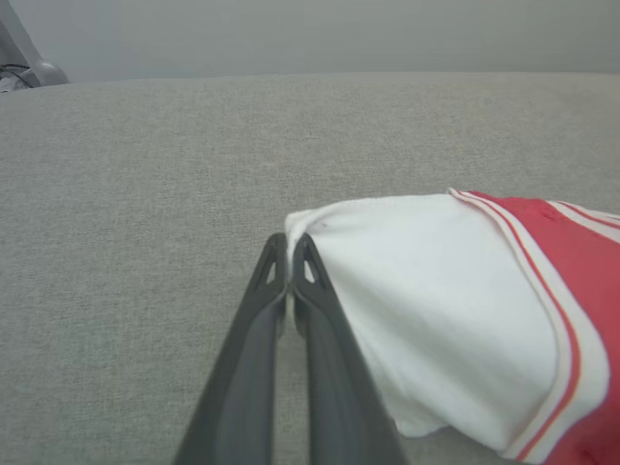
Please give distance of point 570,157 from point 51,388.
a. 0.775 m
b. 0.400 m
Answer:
b. 0.400 m
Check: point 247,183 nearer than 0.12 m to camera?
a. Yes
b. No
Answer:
b. No
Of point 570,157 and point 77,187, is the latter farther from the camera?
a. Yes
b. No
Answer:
b. No
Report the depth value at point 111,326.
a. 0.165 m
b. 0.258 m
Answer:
a. 0.165 m
